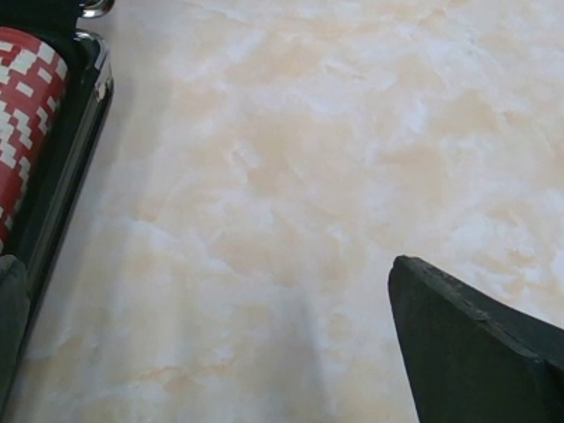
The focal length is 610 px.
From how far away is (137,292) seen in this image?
21.4cm

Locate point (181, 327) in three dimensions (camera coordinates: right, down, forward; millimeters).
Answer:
(-35, 40, 210)

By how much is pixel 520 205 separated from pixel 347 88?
8.7cm

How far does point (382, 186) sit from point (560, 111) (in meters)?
0.097

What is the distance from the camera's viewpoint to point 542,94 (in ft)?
0.941

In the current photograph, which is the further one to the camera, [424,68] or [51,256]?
[424,68]

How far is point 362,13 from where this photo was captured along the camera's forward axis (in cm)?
29.8

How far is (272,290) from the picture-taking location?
0.727 feet

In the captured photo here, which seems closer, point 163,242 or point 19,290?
point 19,290

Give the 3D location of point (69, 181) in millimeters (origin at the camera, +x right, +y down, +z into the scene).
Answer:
(-73, -10, 205)

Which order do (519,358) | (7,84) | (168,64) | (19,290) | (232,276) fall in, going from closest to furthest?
(519,358)
(19,290)
(7,84)
(232,276)
(168,64)

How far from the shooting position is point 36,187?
197 mm

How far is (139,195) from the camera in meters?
0.233

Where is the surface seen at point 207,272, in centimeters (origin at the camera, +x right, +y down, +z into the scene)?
(-2.8, 2.2, 22.1)

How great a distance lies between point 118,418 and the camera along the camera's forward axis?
193mm

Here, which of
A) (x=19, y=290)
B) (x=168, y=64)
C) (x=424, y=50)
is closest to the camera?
(x=19, y=290)

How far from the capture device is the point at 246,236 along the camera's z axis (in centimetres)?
23.1

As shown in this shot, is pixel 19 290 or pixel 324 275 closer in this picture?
pixel 19 290

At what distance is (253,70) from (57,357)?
5.77 inches

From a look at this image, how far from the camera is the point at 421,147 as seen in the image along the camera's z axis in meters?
0.262

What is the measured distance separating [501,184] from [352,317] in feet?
0.293

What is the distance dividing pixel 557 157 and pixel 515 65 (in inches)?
2.06

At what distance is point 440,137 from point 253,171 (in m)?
0.083
